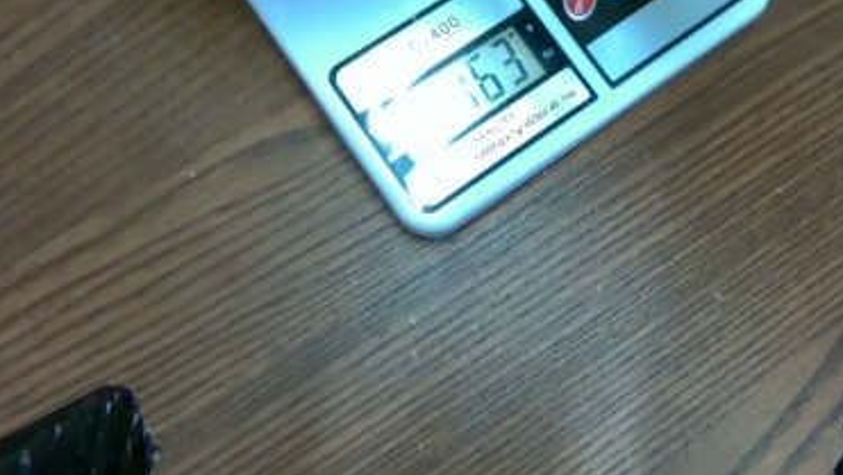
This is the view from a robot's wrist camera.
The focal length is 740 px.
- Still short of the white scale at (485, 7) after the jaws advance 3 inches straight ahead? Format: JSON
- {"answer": true}
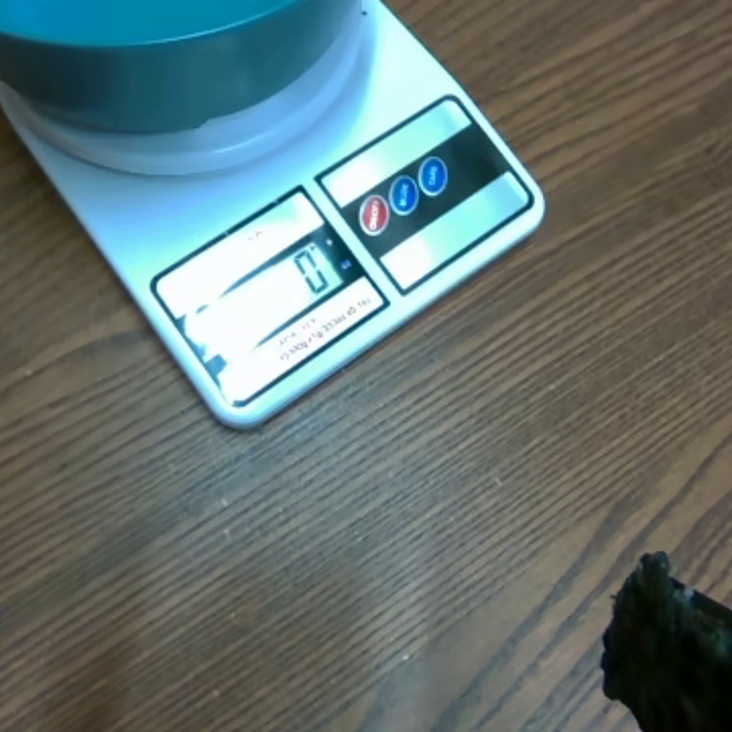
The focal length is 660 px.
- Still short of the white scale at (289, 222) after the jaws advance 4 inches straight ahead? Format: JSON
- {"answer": true}
